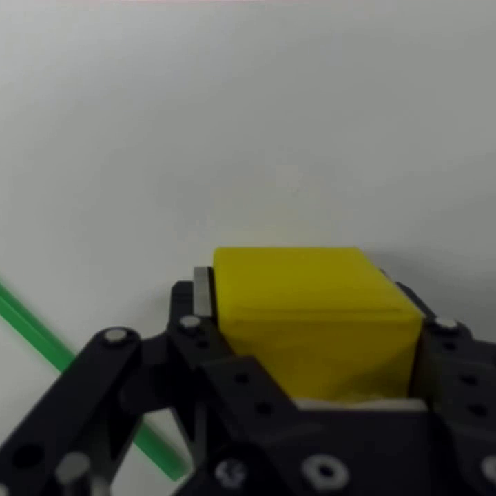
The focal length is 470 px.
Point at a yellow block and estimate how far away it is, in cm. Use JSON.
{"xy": [316, 347], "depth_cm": 12.6}
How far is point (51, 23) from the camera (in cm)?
17.1
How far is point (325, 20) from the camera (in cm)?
16.8
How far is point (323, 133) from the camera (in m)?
0.176
